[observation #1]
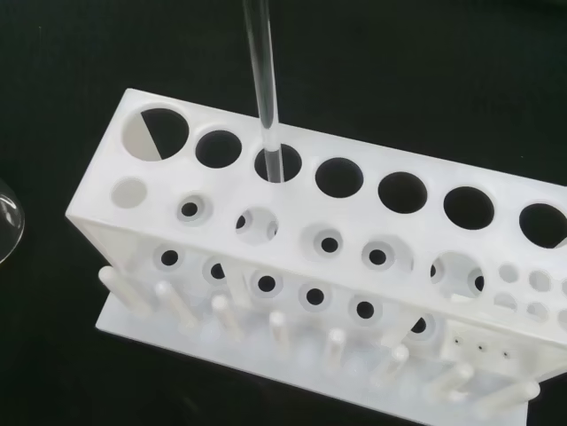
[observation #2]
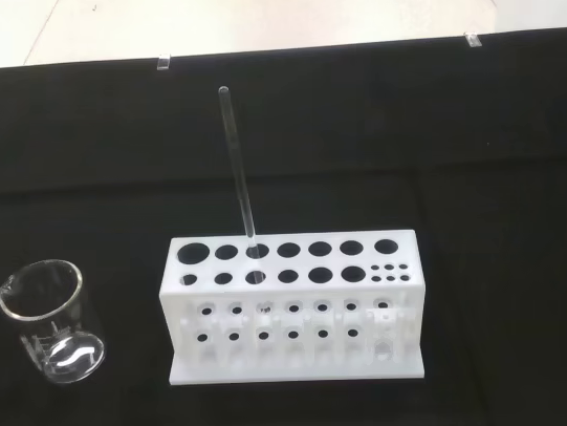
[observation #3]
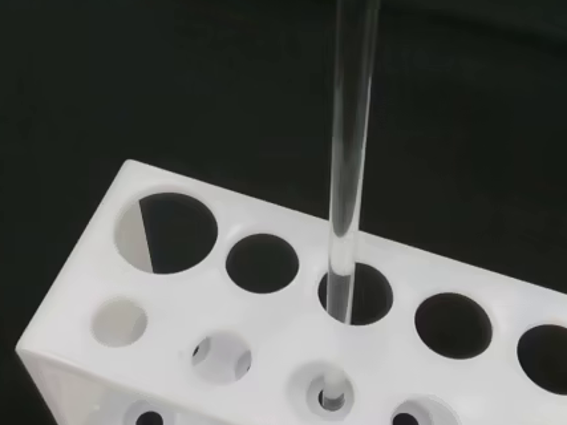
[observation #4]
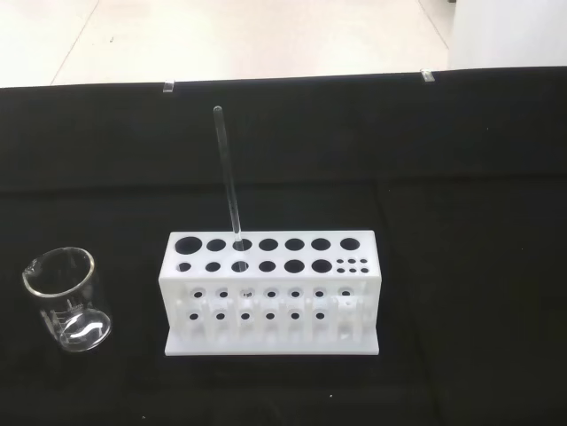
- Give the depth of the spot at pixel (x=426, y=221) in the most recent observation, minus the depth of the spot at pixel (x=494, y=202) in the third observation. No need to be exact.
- 39 centimetres
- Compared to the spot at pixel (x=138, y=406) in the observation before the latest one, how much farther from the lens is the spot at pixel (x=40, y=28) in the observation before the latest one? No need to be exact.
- 11 centimetres
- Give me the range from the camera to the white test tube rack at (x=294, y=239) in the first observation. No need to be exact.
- 23 centimetres
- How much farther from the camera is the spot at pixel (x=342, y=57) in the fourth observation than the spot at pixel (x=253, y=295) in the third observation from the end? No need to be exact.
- 168 centimetres
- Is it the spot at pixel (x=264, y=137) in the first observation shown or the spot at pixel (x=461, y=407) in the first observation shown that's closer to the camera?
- the spot at pixel (x=264, y=137) in the first observation shown
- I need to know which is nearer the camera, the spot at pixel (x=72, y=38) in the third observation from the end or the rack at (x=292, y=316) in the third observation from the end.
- the rack at (x=292, y=316) in the third observation from the end
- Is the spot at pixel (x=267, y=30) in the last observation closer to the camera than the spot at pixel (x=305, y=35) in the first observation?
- nope
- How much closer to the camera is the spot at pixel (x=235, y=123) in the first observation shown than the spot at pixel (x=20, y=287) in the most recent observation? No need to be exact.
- 41 centimetres
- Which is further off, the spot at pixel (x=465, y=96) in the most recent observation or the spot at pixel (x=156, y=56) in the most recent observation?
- the spot at pixel (x=156, y=56) in the most recent observation
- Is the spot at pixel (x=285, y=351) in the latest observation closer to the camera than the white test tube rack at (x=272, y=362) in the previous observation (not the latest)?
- nope
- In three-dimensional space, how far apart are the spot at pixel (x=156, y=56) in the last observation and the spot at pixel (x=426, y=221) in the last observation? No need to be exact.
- 179 centimetres
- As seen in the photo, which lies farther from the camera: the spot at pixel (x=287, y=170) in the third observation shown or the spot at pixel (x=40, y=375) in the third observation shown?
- the spot at pixel (x=287, y=170) in the third observation shown
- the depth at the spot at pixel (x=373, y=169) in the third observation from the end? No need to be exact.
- 81 centimetres
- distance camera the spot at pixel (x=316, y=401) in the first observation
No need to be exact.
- 29 centimetres
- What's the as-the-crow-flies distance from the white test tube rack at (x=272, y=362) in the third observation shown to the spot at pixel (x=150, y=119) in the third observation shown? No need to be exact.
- 19 centimetres
